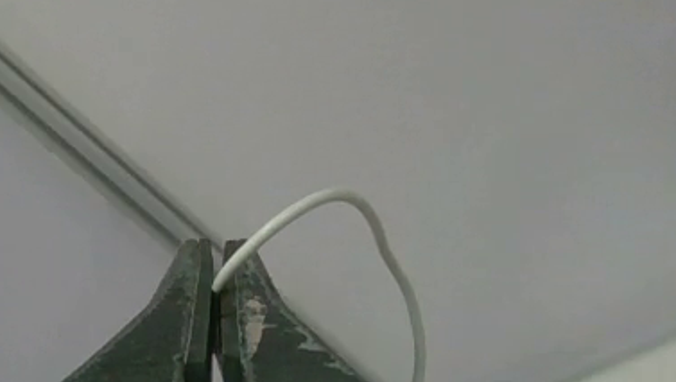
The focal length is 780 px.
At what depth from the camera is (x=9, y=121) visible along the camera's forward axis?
1.939ft

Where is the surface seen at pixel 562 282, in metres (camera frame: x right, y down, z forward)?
(0.187, 0.077, 0.697)

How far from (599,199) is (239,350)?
0.600 meters

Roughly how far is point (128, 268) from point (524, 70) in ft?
1.156

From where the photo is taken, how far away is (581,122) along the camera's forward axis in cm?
61.7

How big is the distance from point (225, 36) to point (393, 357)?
35.1cm

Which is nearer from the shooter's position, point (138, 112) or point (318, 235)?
point (138, 112)

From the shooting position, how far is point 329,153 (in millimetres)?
646

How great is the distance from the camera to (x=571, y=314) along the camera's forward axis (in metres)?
0.713

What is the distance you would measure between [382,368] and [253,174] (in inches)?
9.40

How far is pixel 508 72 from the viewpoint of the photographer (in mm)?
599

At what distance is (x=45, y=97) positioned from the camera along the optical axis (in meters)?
0.610

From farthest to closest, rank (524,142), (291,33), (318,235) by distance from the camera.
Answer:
(318,235), (524,142), (291,33)

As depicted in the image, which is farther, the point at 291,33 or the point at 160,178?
the point at 160,178

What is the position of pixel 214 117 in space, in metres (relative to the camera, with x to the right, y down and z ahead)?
(-0.104, -0.061, 0.633)

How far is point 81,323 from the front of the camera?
0.615 m

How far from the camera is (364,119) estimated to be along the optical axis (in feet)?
2.056

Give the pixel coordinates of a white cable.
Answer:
(370,212)
